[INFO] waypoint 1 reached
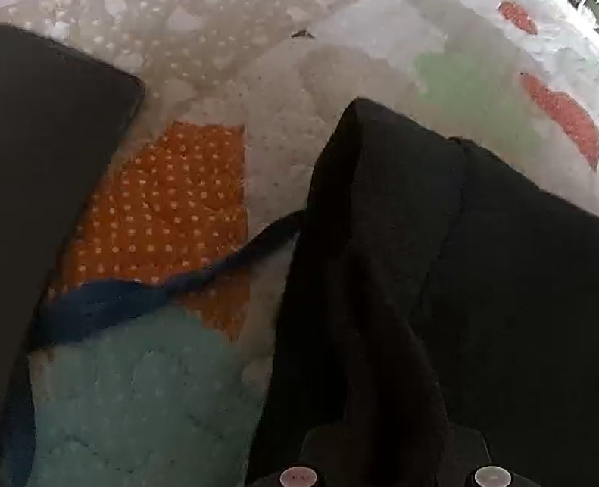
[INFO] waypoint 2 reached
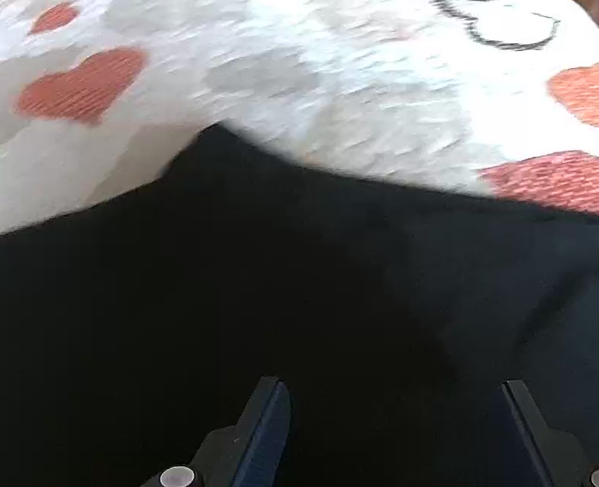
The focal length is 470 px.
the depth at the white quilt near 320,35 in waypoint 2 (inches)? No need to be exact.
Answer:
12
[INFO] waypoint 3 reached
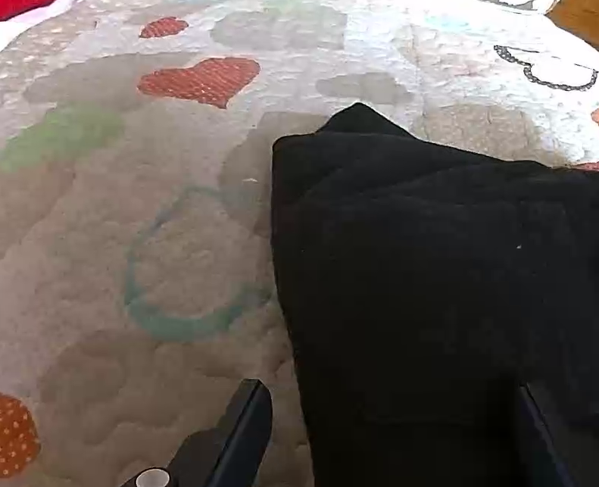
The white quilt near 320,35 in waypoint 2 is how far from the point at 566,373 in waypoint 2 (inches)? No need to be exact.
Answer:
10
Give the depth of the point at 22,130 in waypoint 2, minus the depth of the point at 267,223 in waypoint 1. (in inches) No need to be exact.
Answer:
4
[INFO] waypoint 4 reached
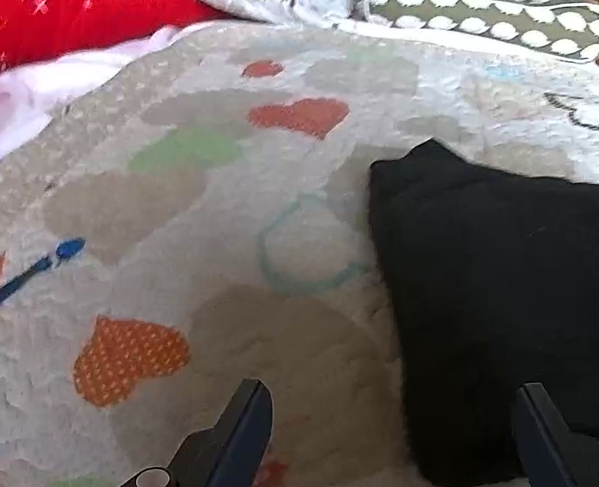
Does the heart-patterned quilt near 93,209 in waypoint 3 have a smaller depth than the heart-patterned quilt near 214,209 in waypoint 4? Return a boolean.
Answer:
true
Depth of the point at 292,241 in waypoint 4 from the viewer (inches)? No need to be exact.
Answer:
11
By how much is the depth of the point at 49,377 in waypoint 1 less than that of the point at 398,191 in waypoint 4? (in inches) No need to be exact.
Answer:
6
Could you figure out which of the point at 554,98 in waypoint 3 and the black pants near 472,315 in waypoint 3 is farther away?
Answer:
point at 554,98 in waypoint 3
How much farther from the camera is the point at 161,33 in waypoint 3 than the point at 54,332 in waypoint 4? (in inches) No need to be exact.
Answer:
7
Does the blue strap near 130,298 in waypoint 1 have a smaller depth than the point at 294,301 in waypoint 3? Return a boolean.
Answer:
true
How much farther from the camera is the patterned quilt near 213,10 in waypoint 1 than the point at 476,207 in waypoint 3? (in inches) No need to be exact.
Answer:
2
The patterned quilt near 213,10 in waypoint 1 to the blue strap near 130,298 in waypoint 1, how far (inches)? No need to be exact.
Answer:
6
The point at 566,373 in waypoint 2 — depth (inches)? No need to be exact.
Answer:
6
